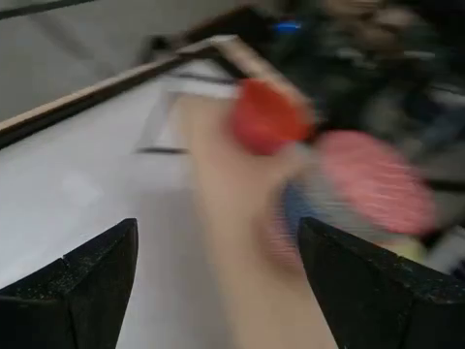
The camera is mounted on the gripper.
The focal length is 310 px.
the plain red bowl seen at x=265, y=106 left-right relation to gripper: right
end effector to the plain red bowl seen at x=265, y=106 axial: 391 mm
